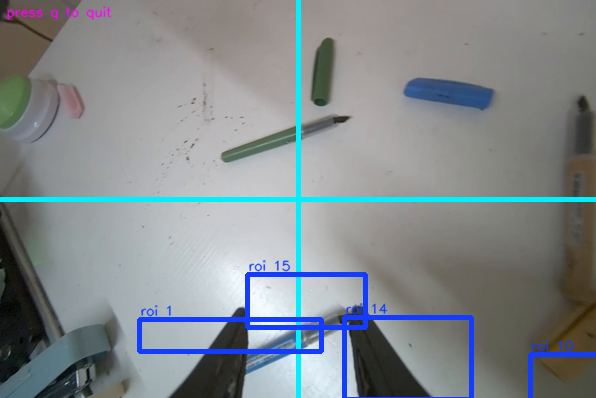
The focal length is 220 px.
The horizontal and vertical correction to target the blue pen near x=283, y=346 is 10 mm to the left and 82 mm down.
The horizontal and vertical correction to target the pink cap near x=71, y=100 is 309 mm to the left and 57 mm up.
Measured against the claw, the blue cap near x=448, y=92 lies right.
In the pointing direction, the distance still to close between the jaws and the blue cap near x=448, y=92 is 117 mm.
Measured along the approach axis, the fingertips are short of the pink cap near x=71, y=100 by 268 mm.
